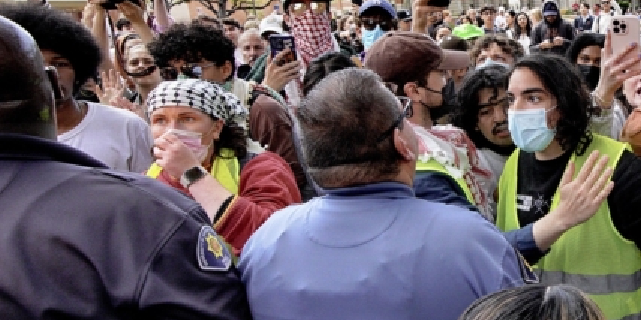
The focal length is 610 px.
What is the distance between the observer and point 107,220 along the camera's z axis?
4.37 ft

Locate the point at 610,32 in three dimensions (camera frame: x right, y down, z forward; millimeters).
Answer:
(1383, -612, 2820)

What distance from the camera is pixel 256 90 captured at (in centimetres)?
369

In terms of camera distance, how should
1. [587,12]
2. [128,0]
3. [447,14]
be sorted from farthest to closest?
[587,12], [447,14], [128,0]

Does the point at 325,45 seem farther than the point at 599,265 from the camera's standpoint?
Yes

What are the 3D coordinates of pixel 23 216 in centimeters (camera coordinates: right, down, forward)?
(-61, 12, 130)

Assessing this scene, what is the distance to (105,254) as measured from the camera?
1.32 metres

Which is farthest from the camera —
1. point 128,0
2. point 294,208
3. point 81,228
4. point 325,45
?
point 325,45

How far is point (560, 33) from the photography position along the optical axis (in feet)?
30.4

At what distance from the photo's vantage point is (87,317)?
1.30 m

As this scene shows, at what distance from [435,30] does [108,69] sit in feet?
28.3

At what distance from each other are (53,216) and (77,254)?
0.10 meters

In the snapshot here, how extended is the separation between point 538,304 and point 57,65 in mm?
2532

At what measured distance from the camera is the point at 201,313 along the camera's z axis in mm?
1387

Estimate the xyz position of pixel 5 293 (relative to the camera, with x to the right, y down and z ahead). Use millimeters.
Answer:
(-631, 269, 1274)

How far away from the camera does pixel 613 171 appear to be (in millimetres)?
2131

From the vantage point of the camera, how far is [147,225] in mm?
1358

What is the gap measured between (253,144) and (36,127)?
1.27 m

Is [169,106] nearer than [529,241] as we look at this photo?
No

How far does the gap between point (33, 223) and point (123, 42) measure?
3748 mm

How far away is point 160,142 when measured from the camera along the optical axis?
7.04 ft

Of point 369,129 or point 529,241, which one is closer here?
point 369,129

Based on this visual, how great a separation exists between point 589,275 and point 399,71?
1110 mm
